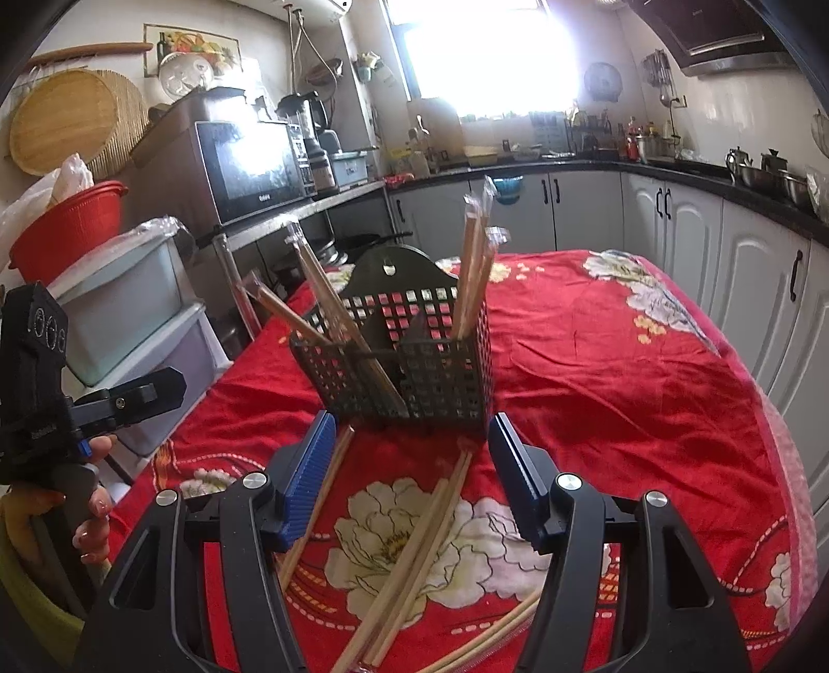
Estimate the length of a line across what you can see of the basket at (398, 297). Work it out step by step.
True size ≈ 16.8 cm
Edges: (386, 419), (403, 245)
Size in the image = √((403 − 386)² + (419 − 245)²) = 175 px
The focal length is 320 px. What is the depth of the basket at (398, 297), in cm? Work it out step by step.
Distance = focal length × true size ÷ size in the image = 320 × 16.8 ÷ 175 = 30.7 cm
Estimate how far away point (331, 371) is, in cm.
29.5
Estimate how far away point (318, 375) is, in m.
0.30
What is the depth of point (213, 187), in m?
0.52
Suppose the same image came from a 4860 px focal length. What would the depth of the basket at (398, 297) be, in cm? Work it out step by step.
Distance = focal length × true size ÷ size in the image = 4860 × 16.8 ÷ 175 = 466.6 cm
